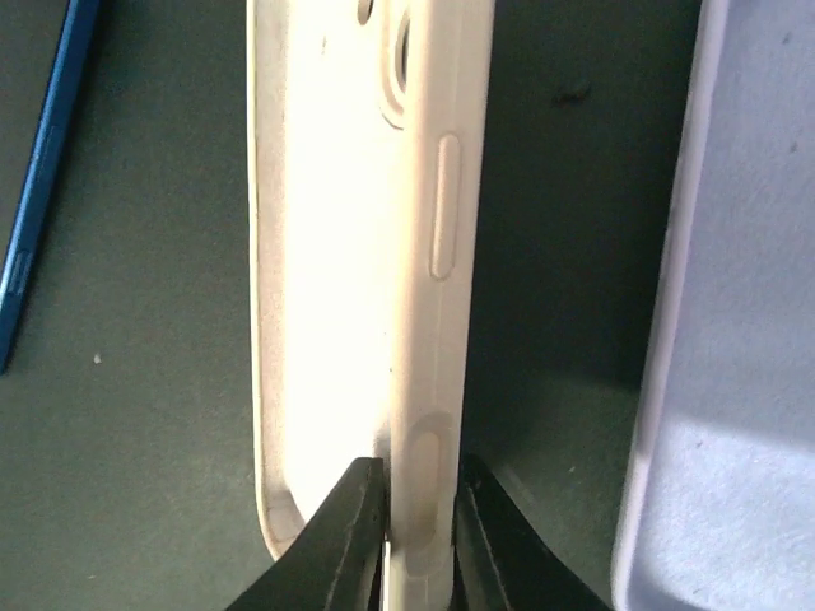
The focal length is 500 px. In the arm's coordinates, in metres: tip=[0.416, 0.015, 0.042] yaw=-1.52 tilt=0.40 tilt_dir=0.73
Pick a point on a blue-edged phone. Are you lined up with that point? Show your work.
Blue-edged phone: at (43, 32)
Spot straight below the gripper: (416, 480)
Error right in the picture ≈ -0.112 m
Error up in the picture ≈ 0.103 m
Picture right, in the arm's axes = (cos(yaw), sin(yaw)) = (cos(-1.52), sin(-1.52)) = (0.051, -0.999)
Picture up, in the arm's axes = (-sin(yaw), cos(yaw)) = (0.999, 0.051)
Move = error right · picture right + error up · picture up = -0.112 · (0.051, -0.999) + 0.103 · (0.999, 0.051) = (0.097, 0.117) m
New position = tip + move = (0.416, 0.015) + (0.097, 0.117) = (0.513, 0.132) m
Distance to move = √(0.097² + 0.117²) = 0.152 m
Lined up (within 0.02 m)? 0.152 ≥ 0.02, so no
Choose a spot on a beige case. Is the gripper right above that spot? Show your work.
Beige case: at (366, 149)
Spot straight below the gripper: (416, 480)
Error right in the picture ≈ -0.014 m
Error up in the picture ≈ 0.064 m
Picture right, in the arm's axes = (cos(yaw), sin(yaw)) = (cos(-1.52), sin(-1.52)) = (0.051, -0.999)
Picture up, in the arm's axes = (-sin(yaw), cos(yaw)) = (0.999, 0.051)
Move = error right · picture right + error up · picture up = -0.014 · (0.051, -0.999) + 0.064 · (0.999, 0.051) = (0.063, 0.017) m
New position = tip + move = (0.416, 0.015) + (0.063, 0.017) = (0.479, 0.032) m
Distance to move = √(0.063² + 0.017²) = 0.065 m
Lined up (within 0.02 m)? 0.065 ≥ 0.02, so no
